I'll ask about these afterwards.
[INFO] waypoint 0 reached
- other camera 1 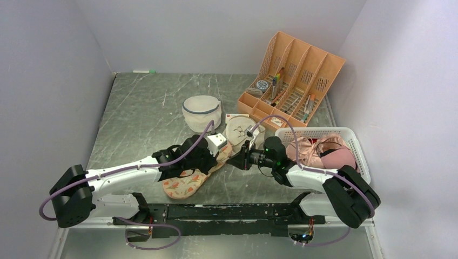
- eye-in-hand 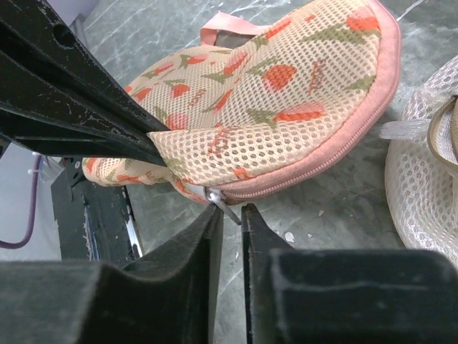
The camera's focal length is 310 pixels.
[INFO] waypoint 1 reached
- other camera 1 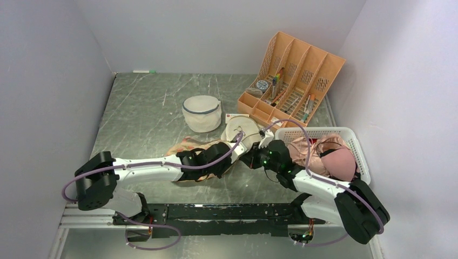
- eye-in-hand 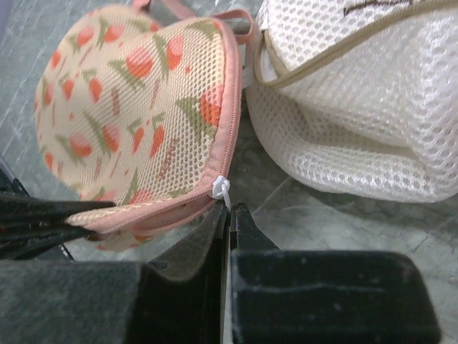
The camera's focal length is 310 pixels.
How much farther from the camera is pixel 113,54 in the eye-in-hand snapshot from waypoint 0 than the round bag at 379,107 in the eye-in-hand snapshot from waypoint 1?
35.3 cm.
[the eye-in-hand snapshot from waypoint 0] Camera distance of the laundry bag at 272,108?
15.4 cm.
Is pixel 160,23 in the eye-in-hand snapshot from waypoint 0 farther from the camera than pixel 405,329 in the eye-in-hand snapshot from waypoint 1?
Yep.
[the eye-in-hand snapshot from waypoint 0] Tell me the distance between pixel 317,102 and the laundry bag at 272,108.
2.7 cm.
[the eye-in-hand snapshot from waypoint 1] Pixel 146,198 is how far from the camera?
16.8 cm.
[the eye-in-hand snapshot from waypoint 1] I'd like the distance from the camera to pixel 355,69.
12.5 cm.
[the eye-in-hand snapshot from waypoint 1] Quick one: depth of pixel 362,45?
11.6 cm.
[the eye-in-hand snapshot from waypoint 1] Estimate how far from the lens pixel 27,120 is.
46.3 cm.
